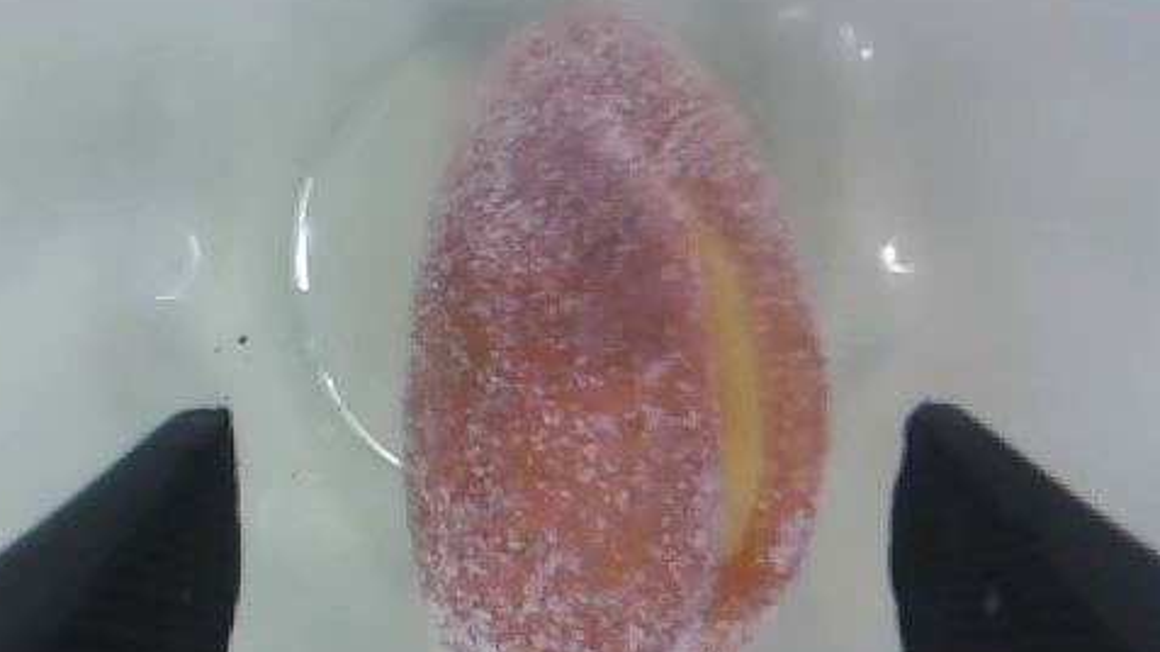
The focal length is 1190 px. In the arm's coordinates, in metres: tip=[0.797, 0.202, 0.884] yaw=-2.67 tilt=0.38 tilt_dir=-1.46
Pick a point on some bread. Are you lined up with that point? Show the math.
Bread: at (606, 361)
Where the gripper would land: (521, 405)
Offset right in the picture ≈ 0.012 m
Offset up in the picture ≈ 0.005 m
Picture right, in the arm's axes = (cos(yaw), sin(yaw)) = (cos(-2.67), sin(-2.67)) = (-0.891, -0.454)
Picture up, in the arm's axes = (-sin(yaw), cos(yaw)) = (0.454, -0.891)
Move = offset right × picture right + offset up × picture up = 0.012 × (-0.891, -0.454) + 0.005 × (0.454, -0.891) = (-0.008, -0.010) m
Target = tip + move = (0.797, 0.202) + (-0.008, -0.010) = (0.789, 0.192) m
Length of the move = √((-0.008)² + (-0.010)²) = 0.013 m
Lined up (within 0.02 m)? 0.013 < 0.02, so yes
